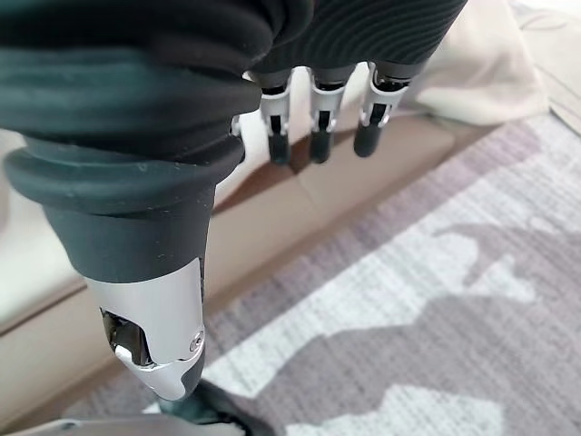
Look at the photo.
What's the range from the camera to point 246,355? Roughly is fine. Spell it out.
forty-nine centimetres
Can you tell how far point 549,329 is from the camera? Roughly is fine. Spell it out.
fifty-four centimetres
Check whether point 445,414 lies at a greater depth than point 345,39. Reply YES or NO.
YES
